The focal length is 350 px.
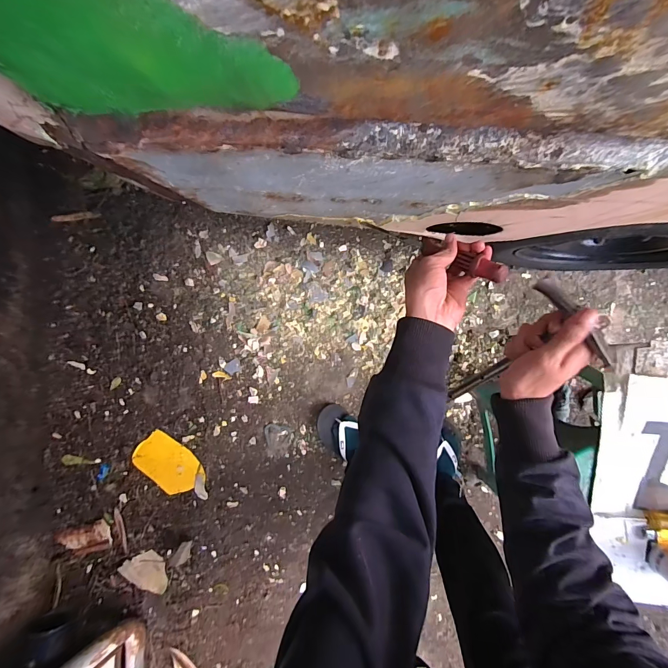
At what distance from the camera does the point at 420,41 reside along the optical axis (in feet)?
0.553

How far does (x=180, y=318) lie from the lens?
3.492 feet

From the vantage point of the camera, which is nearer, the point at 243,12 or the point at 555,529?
the point at 243,12

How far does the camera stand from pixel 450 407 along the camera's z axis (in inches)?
42.39

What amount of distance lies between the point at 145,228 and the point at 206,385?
500 mm

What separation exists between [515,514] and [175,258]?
1049mm

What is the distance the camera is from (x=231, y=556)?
3.468ft

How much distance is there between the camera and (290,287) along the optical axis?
1045 millimetres

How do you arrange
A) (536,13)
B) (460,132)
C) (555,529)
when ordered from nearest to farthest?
(536,13) → (460,132) → (555,529)

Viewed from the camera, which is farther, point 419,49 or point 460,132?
point 460,132

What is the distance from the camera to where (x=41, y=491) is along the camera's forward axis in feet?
3.414

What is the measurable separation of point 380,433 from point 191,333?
86.6cm

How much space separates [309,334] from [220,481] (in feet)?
1.724

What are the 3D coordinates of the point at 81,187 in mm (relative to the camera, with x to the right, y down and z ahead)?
(-773, -446, 1109)

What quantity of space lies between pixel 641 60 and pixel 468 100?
8.1cm

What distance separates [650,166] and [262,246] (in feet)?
2.978

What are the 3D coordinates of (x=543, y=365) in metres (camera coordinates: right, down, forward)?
(0.204, 0.031, 0.336)

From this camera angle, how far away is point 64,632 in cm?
100.8

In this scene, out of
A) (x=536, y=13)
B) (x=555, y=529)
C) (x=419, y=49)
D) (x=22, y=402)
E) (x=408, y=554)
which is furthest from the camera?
(x=22, y=402)

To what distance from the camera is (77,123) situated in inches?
10.87

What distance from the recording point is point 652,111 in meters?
0.214

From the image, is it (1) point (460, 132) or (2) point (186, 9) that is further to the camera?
(1) point (460, 132)

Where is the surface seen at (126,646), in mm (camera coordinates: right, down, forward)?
(-605, 911, 1009)
